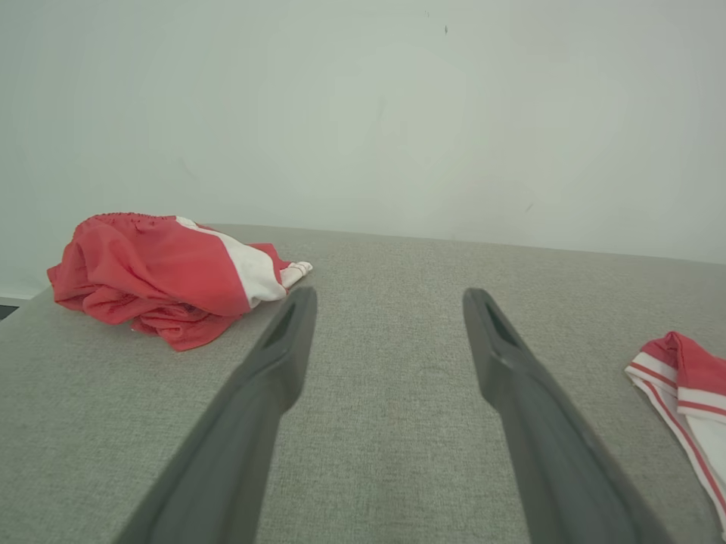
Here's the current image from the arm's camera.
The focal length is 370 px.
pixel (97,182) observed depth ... 0.657 meters
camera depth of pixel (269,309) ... 0.311 meters
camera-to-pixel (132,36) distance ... 0.551 meters
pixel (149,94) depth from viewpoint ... 0.585 meters
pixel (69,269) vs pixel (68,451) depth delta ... 0.083 meters
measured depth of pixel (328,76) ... 0.558 meters
